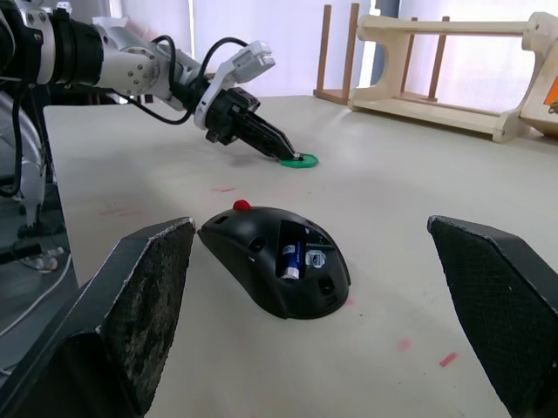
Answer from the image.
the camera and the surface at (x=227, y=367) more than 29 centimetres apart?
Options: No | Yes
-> No
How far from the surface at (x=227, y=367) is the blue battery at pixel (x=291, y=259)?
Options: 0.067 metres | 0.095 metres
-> 0.067 metres
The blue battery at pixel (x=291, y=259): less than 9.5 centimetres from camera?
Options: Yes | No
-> No
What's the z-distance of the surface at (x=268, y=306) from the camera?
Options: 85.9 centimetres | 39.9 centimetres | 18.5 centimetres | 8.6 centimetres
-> 18.5 centimetres
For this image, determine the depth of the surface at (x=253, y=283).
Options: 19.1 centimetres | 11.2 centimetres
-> 19.1 centimetres
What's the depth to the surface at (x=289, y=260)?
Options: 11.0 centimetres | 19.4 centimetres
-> 19.4 centimetres
